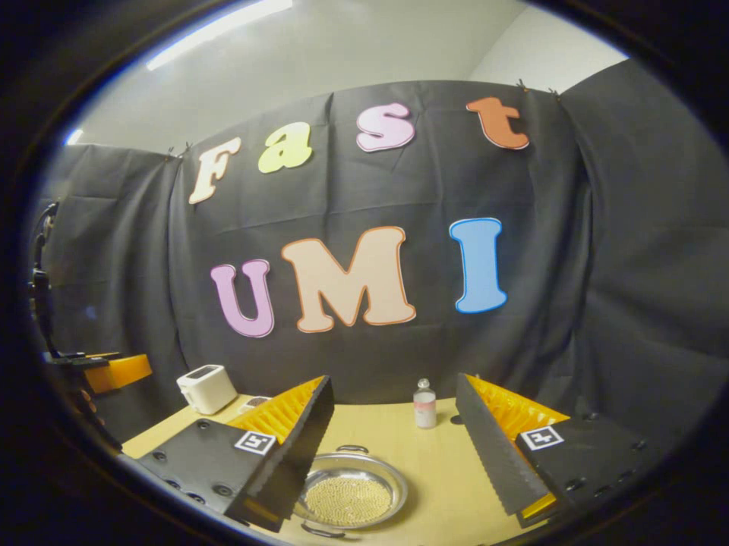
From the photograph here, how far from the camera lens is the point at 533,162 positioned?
592mm

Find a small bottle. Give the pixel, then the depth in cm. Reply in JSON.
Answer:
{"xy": [425, 405], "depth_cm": 53.0}

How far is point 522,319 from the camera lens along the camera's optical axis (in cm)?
62.8

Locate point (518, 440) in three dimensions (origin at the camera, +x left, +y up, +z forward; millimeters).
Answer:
(-51, -67, 53)

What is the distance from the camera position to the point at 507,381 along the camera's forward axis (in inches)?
25.64

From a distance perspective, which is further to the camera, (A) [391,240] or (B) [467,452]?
(A) [391,240]

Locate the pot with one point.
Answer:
(351, 496)

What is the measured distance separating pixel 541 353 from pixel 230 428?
889 mm

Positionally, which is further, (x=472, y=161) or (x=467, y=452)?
(x=472, y=161)

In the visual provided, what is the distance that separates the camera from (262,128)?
2.442 ft

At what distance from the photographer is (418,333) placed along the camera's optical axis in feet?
2.251

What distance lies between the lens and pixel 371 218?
0.685m

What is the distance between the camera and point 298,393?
0.373 ft

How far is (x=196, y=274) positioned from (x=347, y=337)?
65.8 cm

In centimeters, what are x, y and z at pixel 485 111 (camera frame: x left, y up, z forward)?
(-40.3, 66.2, 60.8)

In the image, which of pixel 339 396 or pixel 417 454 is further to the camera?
pixel 339 396

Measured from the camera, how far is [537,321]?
2.038 ft

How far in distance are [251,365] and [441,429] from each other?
2.251 feet

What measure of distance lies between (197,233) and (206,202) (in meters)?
0.143
